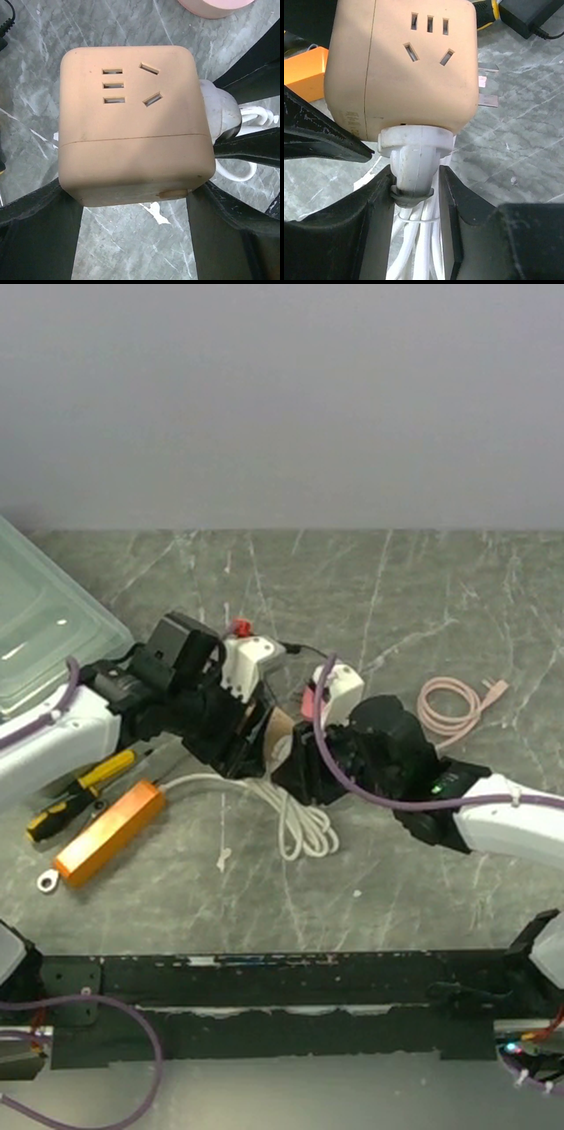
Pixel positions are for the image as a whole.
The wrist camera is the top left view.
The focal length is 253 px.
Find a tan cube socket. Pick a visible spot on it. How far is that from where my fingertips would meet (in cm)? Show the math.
Where the fingertips would meet: pixel (137, 171), depth ≈ 14.9 cm
Tan cube socket: pixel (132, 122), depth ≈ 9.0 cm
Ahead = object depth - fingertip depth = 9.0 - 14.9 = -5.9 cm
Right of the fingertips ≈ 0.0 cm
Down from the fingertips ≈ -2.4 cm
Distance = sqrt(ahead^2 + right^2 + down^2) = sqrt((-5.9)^2 + 0.0^2 + (-2.4)^2) = 6.4 cm
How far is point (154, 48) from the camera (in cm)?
10.2
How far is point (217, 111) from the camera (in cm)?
10.9
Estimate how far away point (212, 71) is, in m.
0.262
